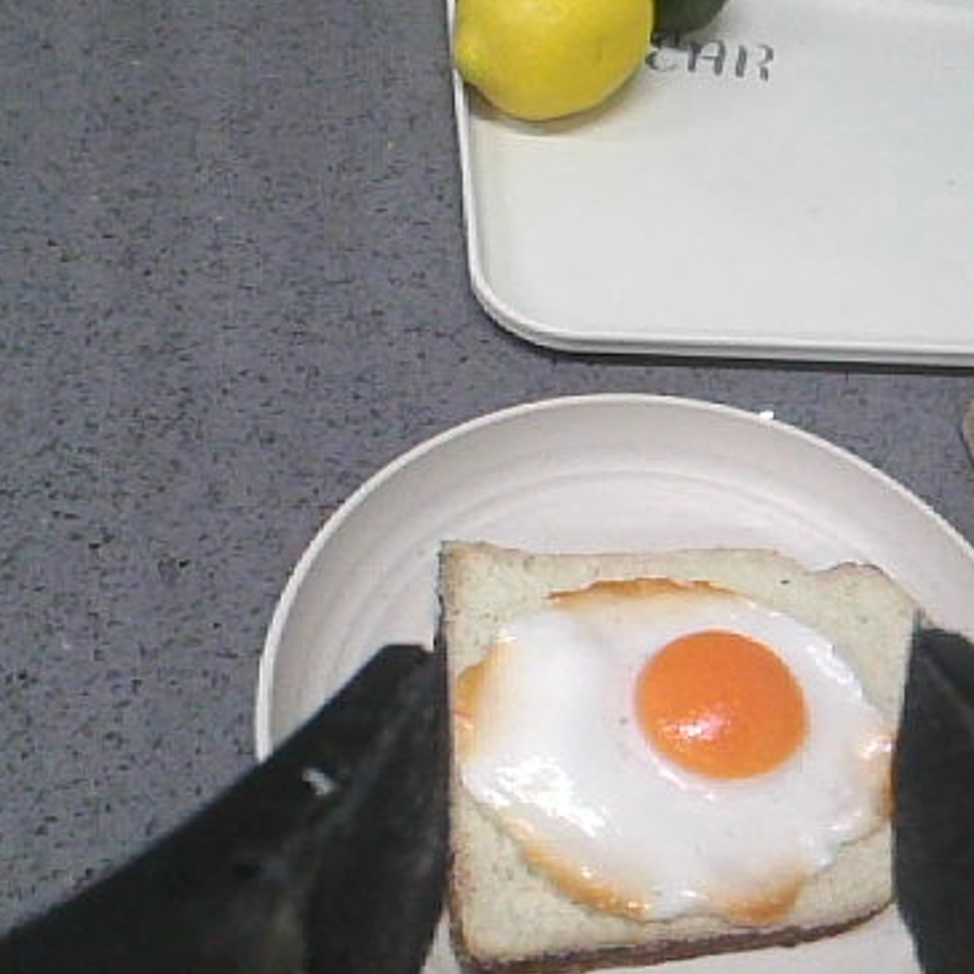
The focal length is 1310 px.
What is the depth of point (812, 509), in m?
0.39
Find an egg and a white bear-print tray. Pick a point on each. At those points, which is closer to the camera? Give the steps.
Egg: at (675, 747), depth ≈ 30.6 cm
White bear-print tray: at (876, 167), depth ≈ 54.1 cm
Comparison: 30.6 < 54.1
Closer to the camera: egg
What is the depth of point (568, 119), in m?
0.52
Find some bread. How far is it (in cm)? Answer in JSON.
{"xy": [520, 927], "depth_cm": 27.9}
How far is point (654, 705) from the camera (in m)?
0.31
